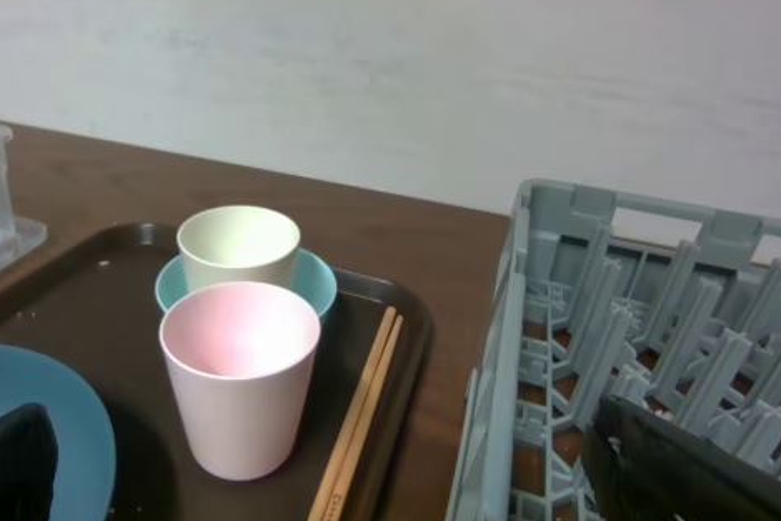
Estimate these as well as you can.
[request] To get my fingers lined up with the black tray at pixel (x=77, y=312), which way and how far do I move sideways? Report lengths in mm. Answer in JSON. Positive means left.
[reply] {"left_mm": 176}
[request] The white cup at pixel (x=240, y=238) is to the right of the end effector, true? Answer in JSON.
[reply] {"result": false}
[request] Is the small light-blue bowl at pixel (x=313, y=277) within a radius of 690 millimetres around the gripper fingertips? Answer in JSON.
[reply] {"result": true}
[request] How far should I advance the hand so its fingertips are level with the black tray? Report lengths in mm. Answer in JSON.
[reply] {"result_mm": 273}
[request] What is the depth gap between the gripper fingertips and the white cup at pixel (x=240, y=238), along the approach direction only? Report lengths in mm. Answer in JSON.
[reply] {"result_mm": 257}
